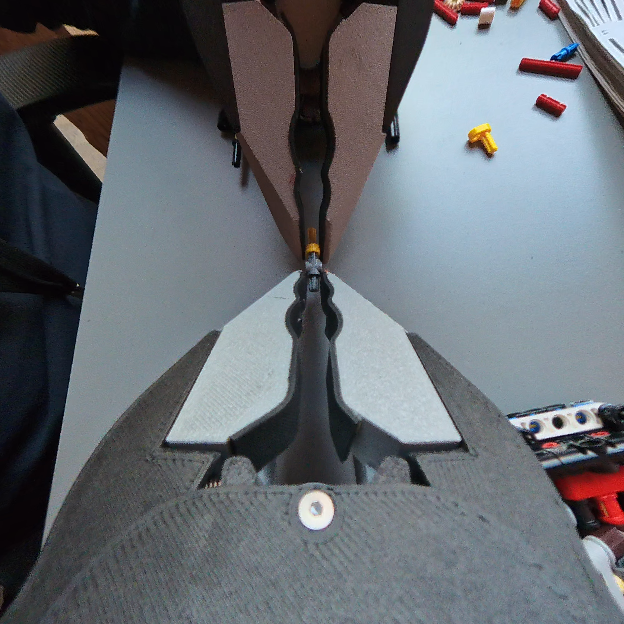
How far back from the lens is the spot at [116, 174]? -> 8.6 inches.
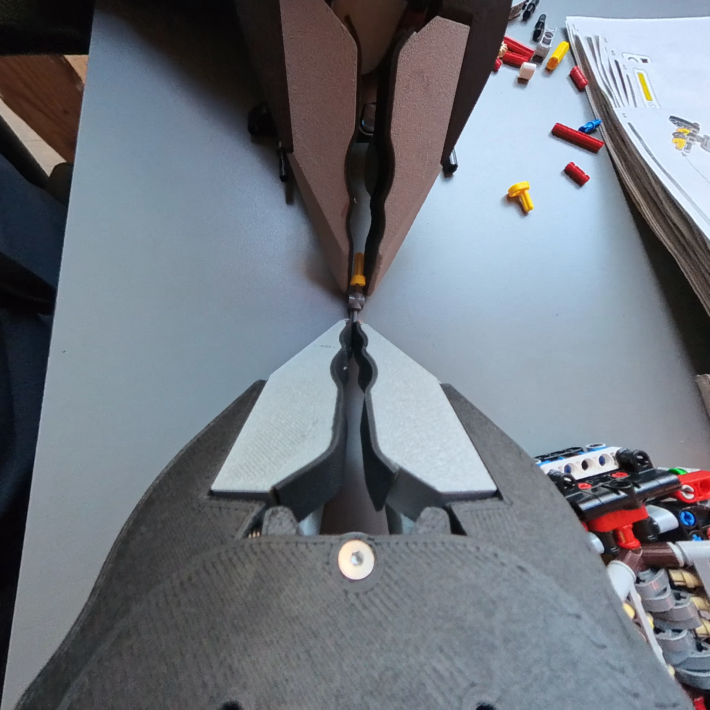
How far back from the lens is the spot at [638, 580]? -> 4.3 inches.
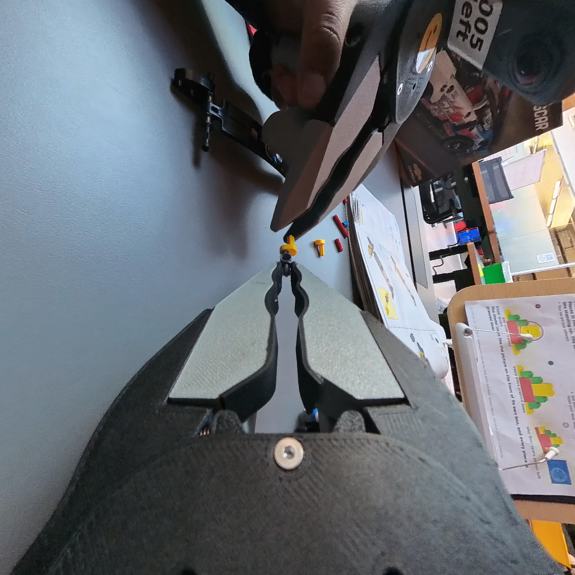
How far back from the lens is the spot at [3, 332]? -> 3.3 inches.
